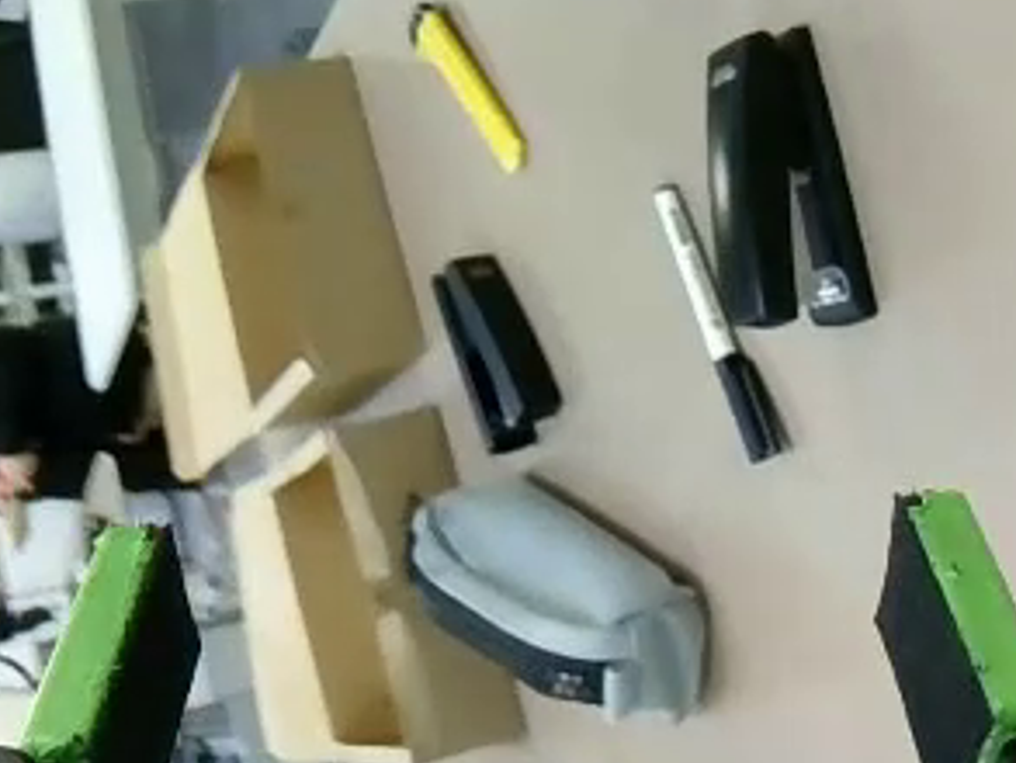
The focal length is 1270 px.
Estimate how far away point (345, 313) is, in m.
0.874
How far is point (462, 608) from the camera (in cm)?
66.0
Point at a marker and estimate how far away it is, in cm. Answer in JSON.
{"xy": [438, 39], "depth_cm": 78.3}
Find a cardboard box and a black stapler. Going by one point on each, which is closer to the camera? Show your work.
Cardboard box: at (407, 705), depth ≈ 79.9 cm
Black stapler: at (771, 123), depth ≈ 48.5 cm
Depths: 48.5 < 79.9
Closer to the camera: black stapler
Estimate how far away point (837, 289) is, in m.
0.480
